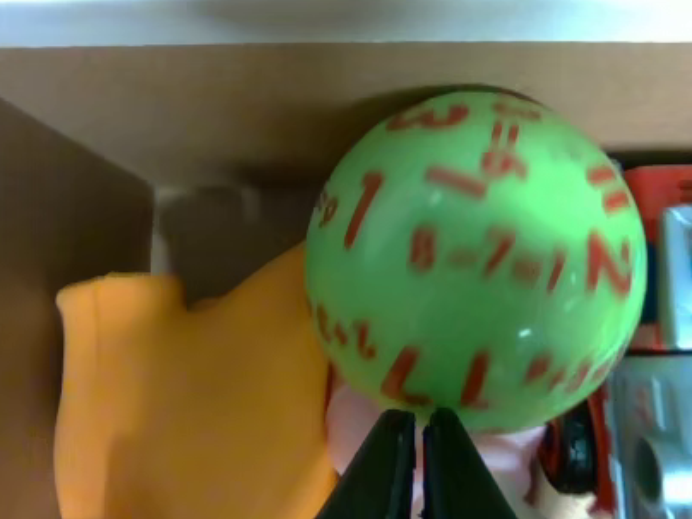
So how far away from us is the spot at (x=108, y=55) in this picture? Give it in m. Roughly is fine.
Maybe 0.11 m.
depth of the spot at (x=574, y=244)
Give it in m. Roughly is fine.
I'd say 0.09 m.
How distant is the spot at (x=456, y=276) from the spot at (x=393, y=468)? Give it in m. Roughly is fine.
About 0.03 m.
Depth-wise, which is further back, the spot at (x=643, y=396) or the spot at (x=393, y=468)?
The spot at (x=643, y=396) is deeper.
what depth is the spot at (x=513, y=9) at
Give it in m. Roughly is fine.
0.09 m, roughly.
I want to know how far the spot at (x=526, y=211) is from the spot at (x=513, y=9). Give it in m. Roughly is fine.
It comes to 0.03 m.
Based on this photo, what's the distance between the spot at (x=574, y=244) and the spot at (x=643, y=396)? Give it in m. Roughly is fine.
Roughly 0.04 m.
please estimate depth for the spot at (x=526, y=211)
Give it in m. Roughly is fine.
The depth is 0.09 m.
